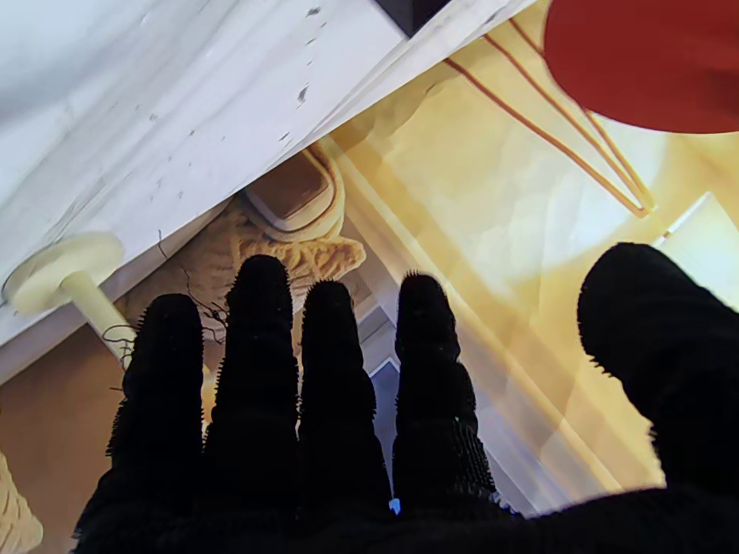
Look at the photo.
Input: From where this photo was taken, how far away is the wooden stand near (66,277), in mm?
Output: 306mm
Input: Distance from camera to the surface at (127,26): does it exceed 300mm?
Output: no
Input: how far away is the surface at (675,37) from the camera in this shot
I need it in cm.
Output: 23.1cm
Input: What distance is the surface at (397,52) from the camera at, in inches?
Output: 17.4in
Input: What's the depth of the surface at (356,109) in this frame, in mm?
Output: 496mm
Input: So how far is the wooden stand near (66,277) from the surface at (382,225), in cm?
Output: 36.1cm
